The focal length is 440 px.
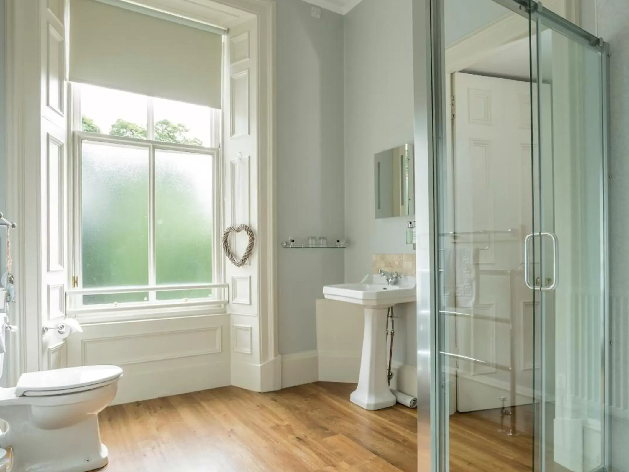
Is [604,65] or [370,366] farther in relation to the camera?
[370,366]

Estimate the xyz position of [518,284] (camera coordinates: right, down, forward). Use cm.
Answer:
(76, 18, 155)

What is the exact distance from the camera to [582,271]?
5.60 feet

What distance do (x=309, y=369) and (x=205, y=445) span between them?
1.32 metres

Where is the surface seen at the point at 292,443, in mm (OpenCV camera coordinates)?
(-123, 1187, 2446)

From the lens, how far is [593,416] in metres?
1.70

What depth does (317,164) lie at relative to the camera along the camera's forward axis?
3.81 metres

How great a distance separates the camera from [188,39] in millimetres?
3652

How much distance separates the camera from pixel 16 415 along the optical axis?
6.98 ft

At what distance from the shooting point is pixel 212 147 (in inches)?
150

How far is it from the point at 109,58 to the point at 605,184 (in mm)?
3329

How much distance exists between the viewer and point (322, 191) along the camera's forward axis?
3.83 m

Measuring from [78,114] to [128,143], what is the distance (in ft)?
1.19

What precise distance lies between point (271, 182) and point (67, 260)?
1552 millimetres

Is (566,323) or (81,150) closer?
(566,323)

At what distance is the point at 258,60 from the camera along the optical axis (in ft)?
11.6

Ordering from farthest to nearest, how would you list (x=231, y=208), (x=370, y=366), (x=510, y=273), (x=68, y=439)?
1. (x=231, y=208)
2. (x=370, y=366)
3. (x=68, y=439)
4. (x=510, y=273)

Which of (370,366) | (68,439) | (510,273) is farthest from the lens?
(370,366)

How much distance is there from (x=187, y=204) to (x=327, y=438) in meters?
2.17

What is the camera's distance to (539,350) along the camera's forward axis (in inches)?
61.4

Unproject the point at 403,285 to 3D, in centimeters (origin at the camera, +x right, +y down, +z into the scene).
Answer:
(66, 37, 315)

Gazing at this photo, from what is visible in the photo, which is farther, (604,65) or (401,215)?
(401,215)

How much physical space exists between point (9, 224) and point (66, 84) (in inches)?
62.3
